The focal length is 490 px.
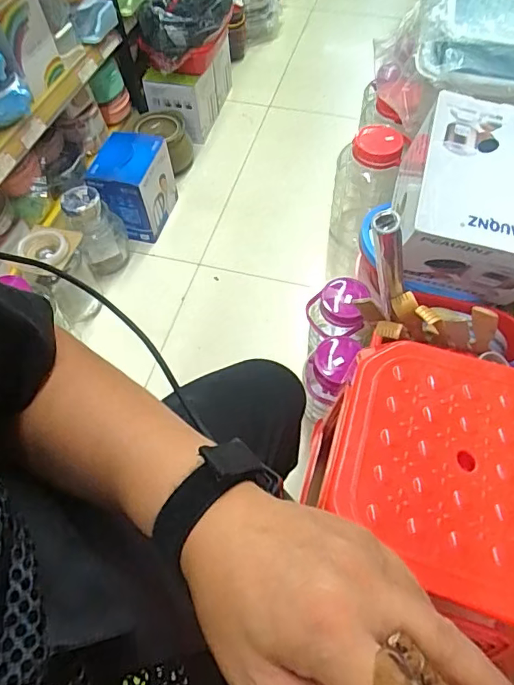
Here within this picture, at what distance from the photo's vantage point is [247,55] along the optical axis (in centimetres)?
202.3

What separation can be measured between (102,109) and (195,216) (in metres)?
0.447

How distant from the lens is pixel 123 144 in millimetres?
1349

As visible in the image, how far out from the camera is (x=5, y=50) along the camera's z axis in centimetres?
102.4

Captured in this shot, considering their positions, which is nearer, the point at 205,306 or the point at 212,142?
the point at 205,306

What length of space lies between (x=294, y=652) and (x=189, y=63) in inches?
65.40

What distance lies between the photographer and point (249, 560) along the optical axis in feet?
0.789

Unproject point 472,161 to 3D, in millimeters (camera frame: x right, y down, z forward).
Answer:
(370, -311, 798)

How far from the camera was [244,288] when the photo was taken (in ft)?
4.661

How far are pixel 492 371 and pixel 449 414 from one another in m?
0.086

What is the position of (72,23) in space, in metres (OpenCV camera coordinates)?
(-0.481, -0.834, 1.197)

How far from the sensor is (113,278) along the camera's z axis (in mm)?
1414

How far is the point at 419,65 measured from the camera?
991mm

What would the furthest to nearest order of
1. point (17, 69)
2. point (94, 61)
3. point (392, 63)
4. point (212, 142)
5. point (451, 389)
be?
point (212, 142), point (392, 63), point (94, 61), point (17, 69), point (451, 389)

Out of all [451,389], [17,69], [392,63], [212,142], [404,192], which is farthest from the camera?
[212,142]

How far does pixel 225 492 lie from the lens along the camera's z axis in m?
0.272

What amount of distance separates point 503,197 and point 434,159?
13.0cm

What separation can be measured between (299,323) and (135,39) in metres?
1.015

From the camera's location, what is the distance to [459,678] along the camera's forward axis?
8.45 inches

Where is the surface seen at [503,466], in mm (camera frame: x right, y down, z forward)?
(281, 137, 573)

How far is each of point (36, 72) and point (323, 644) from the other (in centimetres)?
133.7

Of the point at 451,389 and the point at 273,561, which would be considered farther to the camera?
the point at 451,389

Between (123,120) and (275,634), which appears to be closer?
(275,634)
